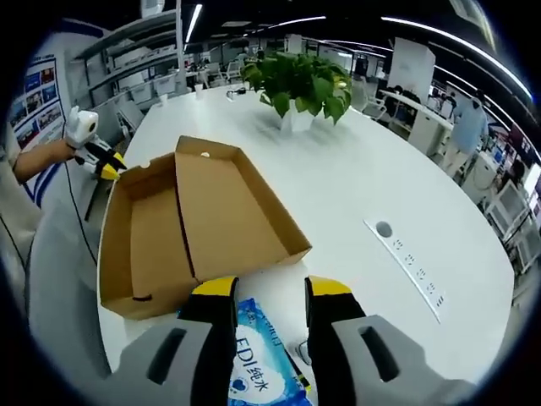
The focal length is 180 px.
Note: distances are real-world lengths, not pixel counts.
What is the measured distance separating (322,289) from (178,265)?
253mm

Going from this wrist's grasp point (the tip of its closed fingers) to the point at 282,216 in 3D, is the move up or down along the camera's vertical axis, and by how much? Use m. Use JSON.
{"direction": "up", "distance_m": 0.028}

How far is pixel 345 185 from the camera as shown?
40.1cm

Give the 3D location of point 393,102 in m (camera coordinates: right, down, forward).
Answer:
(2.593, -2.068, 2.702)

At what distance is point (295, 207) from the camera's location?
35.2 centimetres

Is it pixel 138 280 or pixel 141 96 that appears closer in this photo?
pixel 138 280

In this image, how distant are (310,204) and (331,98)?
0.321 metres

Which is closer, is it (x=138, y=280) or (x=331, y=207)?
(x=138, y=280)

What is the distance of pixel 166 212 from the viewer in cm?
33.2

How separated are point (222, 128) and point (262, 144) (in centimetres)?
20.2

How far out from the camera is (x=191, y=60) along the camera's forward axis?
13.132ft

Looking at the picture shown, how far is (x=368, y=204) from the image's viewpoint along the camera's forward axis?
1.178 ft

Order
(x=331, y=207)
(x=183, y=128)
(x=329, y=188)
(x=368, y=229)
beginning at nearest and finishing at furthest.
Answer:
(x=368, y=229) → (x=331, y=207) → (x=329, y=188) → (x=183, y=128)

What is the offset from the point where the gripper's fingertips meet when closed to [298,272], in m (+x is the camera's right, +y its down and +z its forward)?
(0.031, 0.058, 0.131)

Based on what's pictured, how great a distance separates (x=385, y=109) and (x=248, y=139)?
2.493 meters

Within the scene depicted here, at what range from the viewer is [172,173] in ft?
1.191

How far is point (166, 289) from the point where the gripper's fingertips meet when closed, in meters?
0.132

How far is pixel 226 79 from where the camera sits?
164.08 inches

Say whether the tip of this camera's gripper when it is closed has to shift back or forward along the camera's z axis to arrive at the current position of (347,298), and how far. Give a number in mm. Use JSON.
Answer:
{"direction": "back", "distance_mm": 47}

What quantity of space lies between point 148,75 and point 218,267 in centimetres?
605.3

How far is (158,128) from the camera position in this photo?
694 millimetres

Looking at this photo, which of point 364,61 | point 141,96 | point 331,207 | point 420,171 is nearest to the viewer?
point 331,207

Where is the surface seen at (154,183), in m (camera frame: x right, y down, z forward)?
(-0.273, -0.038, 0.351)

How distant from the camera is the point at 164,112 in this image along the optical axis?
0.894m

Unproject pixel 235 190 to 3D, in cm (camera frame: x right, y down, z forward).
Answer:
(-6.9, -1.8, 33.6)

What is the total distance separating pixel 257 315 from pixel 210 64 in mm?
6179

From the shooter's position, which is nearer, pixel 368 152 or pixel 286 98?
pixel 286 98
